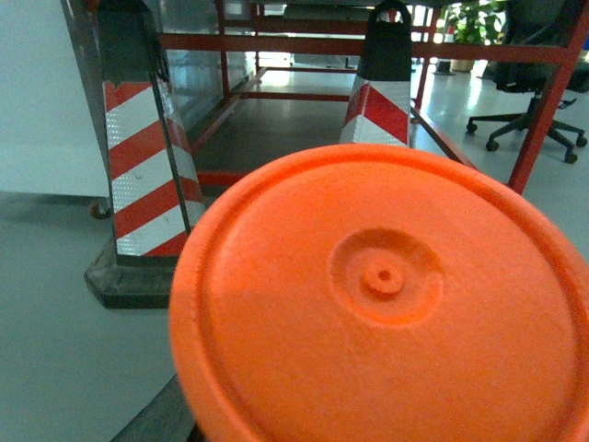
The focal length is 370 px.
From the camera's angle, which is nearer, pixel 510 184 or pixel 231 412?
pixel 231 412

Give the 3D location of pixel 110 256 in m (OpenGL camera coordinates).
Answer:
(-0.487, -0.066, -0.951)

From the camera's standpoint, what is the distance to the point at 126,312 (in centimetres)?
89.3

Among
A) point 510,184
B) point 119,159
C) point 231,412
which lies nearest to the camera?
point 231,412

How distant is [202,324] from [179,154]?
2.791 ft

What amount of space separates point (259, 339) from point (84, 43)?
114.7cm

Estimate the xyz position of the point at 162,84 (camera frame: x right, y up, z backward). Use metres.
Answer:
(-0.292, 0.309, -0.780)

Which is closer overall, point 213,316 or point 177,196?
point 213,316

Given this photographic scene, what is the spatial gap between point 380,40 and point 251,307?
2.695ft

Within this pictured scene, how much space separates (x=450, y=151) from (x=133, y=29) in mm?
1280

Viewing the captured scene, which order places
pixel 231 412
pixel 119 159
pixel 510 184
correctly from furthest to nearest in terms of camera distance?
pixel 510 184
pixel 119 159
pixel 231 412

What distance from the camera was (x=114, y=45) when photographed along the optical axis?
2.362 feet

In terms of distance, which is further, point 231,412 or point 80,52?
point 80,52

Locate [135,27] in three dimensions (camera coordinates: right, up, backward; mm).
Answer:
(-317, 391, -710)

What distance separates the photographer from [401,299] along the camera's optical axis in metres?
0.076

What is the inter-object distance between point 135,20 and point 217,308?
2.663ft

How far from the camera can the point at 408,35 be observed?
0.776 meters

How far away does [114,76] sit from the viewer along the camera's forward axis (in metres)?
0.742

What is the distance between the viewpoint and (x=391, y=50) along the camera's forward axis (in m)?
0.773

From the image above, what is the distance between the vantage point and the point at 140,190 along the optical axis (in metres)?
0.838

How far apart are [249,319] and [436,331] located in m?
0.038

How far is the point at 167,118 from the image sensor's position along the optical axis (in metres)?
0.801

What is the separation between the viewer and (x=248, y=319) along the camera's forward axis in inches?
3.01
